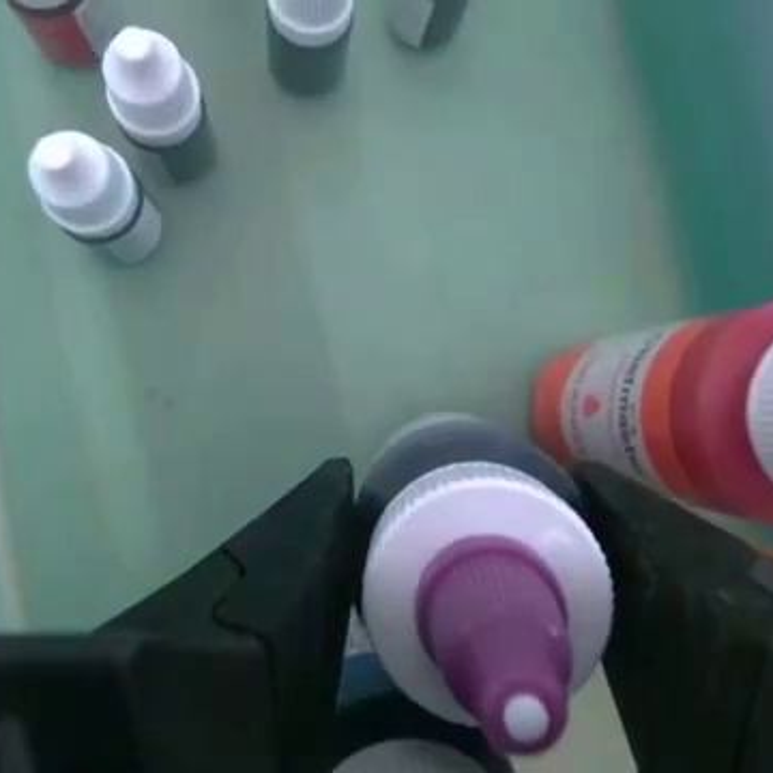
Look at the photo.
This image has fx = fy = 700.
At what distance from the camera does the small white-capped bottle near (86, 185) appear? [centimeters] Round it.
13
